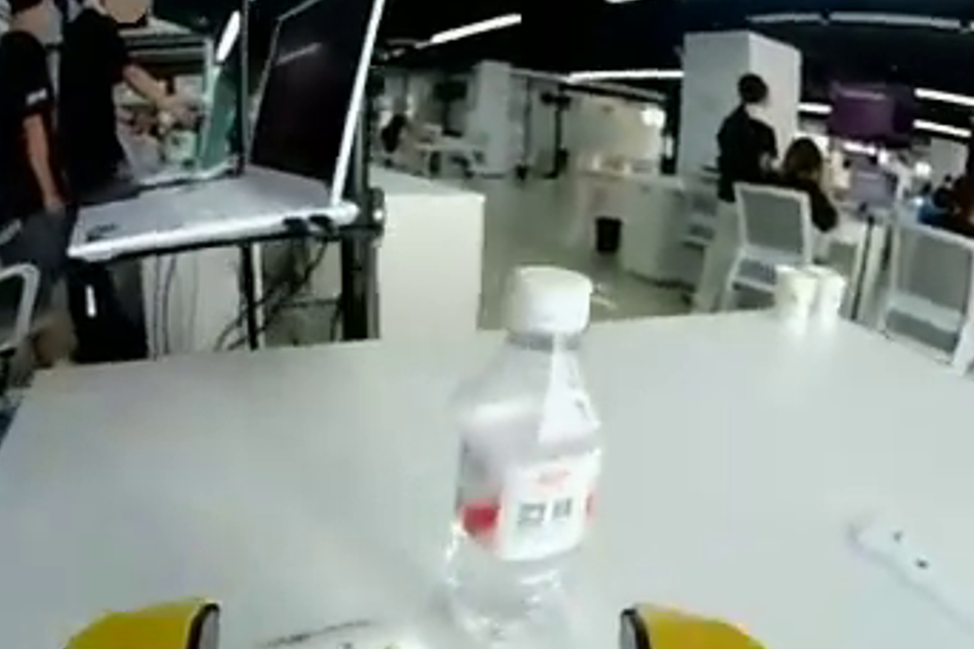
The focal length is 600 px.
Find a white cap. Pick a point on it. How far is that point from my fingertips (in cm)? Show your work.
Where the fingertips would meet: pixel (462, 595), depth ≈ 12.8 cm
White cap: pixel (551, 297), depth ≈ 21.3 cm
Ahead = object depth - fingertip depth = 21.3 - 12.8 = 8.5 cm
Right of the fingertips ≈ 3.8 cm
Down from the fingertips ≈ -7.4 cm
Total distance = sqrt(ahead^2 + right^2 + down^2) = sqrt(8.5^2 + 3.8^2 + (-7.4)^2) = 11.9 cm
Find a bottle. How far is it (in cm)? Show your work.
Pixel: (528, 488)
Opposite edges: (459, 448), (598, 457)
Apparent size = sqrt((598 - 459)^2 + (457 - 448)^2) = 139 px
Real size ≈ 5.7 cm
Depth = focal length * real size / apparent size = 600 * 5.7 / 139 = 24.6 cm
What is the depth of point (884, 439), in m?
0.462
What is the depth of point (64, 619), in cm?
24.8
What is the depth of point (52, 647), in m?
0.229
